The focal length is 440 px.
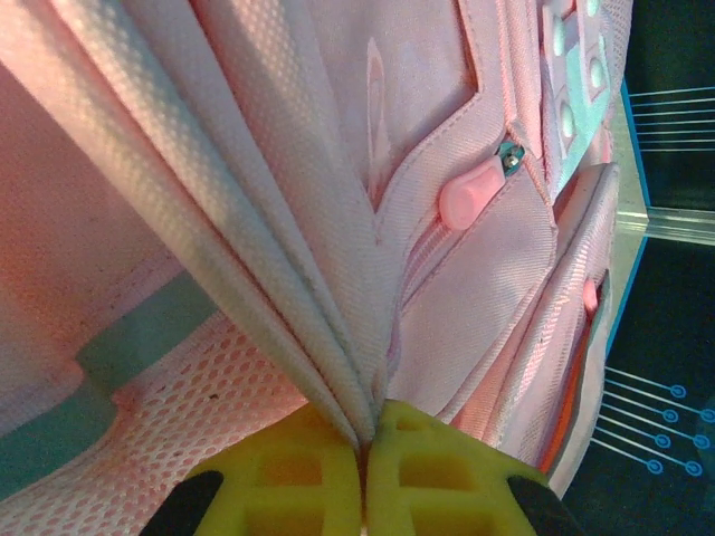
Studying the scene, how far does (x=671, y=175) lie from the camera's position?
0.62 m

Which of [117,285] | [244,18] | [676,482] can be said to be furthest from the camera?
[676,482]

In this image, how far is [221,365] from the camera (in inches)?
3.52

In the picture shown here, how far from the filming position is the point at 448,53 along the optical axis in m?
0.13

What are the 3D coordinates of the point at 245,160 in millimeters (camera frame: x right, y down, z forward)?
(-17, -16, 65)

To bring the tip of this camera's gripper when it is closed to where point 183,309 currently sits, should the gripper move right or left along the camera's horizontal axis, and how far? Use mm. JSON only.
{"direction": "left", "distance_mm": 36}

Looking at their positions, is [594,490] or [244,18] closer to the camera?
[244,18]

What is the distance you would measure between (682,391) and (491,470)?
723mm

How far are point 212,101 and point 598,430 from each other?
0.76 meters

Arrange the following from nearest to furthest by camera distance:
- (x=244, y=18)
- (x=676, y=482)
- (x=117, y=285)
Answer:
(x=244, y=18) → (x=117, y=285) → (x=676, y=482)

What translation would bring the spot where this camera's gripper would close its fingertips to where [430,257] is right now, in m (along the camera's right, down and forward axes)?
(0.021, -0.037, 0.041)

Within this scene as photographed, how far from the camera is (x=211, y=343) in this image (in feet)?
0.29

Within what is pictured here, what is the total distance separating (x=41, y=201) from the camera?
73 mm

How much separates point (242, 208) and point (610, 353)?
30.14 inches

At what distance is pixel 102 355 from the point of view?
3.29 inches

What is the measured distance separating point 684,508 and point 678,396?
0.470 ft

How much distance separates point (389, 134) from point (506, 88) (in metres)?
0.06

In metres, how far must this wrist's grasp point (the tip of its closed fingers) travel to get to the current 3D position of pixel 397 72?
0.09

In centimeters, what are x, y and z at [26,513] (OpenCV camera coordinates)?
(-5.7, 4.2, 7.4)

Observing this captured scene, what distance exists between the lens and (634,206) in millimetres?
588

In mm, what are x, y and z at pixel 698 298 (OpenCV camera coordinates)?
(515, 47, 649)

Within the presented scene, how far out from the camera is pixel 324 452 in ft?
0.23

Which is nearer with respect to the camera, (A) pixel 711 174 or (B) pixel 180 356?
(B) pixel 180 356

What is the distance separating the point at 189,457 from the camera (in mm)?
88

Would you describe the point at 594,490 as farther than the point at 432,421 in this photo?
Yes

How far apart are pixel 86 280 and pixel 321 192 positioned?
4.7 centimetres

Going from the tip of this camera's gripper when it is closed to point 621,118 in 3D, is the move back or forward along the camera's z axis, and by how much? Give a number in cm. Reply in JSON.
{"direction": "forward", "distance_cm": 39.1}
